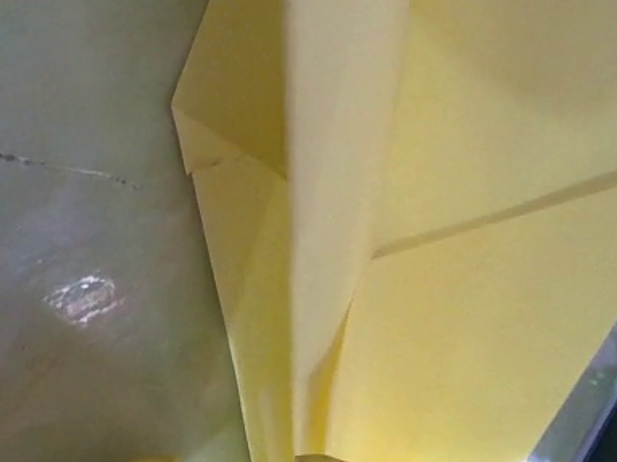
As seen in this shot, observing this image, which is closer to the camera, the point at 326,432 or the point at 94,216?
the point at 94,216

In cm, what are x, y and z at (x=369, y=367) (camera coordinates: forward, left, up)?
(11.7, -1.1, -2.5)

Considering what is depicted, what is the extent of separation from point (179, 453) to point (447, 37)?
77 mm

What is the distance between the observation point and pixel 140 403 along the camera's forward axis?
88 mm

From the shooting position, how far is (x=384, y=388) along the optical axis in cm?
11.9

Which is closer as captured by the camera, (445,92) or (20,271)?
(20,271)

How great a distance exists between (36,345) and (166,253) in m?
0.022

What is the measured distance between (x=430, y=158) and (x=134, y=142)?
5.0 centimetres

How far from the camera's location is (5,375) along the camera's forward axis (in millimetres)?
70

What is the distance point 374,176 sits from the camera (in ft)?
0.347

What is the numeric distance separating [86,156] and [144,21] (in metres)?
0.019

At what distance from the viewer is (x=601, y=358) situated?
302 mm

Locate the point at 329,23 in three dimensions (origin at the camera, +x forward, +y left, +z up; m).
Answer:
(0.090, -0.003, 0.029)

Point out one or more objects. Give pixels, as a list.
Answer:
- paper (488, 185)

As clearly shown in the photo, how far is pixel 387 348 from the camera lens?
116 mm

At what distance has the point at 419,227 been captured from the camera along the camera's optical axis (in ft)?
0.361

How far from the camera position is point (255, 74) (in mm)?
86

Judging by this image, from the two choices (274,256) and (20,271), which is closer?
(20,271)
